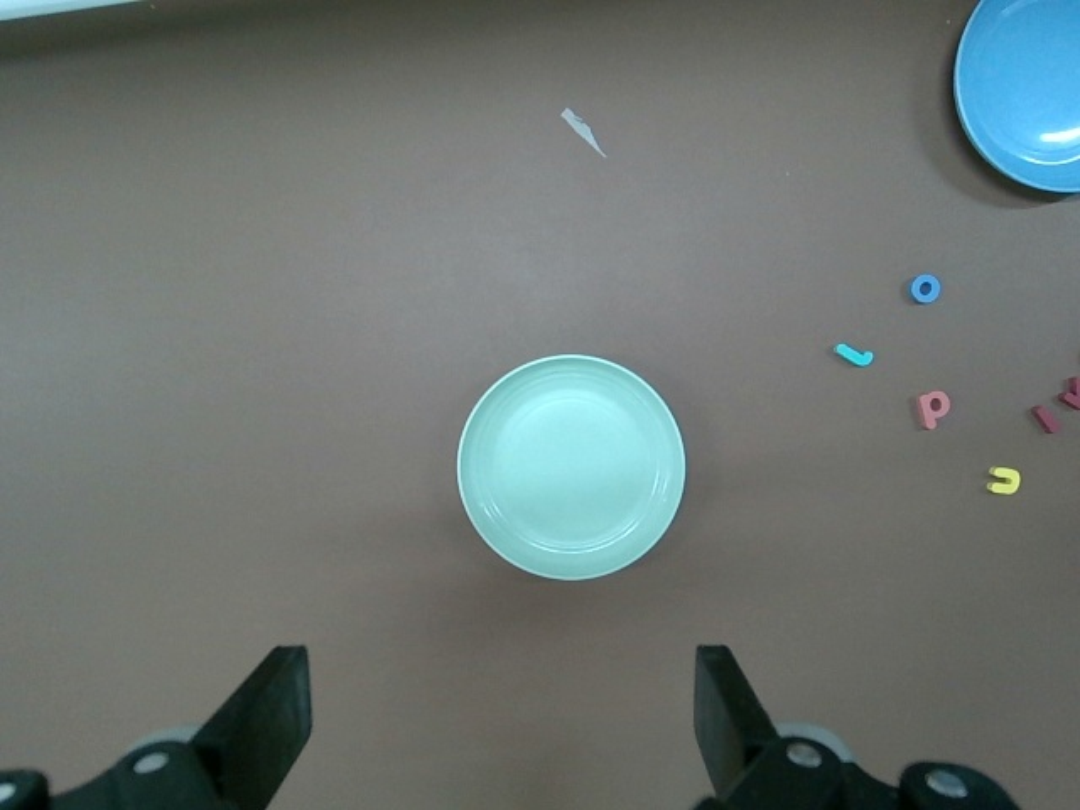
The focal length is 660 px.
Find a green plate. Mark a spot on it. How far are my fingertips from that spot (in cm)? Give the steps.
Where the fingertips would meet: pixel (504, 659), depth ≈ 16.4 cm
Green plate: pixel (571, 459), depth ≈ 58.9 cm
Ahead = object depth - fingertip depth = 58.9 - 16.4 = 42.5 cm
Right of the fingertips ≈ 3.4 cm
Down from the fingertips ≈ -2.0 cm
Total distance = √(ahead² + right² + down²) = √(42.5² + 3.4² + (-2.0)²) = 42.7 cm
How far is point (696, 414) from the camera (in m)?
0.588
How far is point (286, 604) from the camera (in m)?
0.609
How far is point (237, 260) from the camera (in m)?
0.583
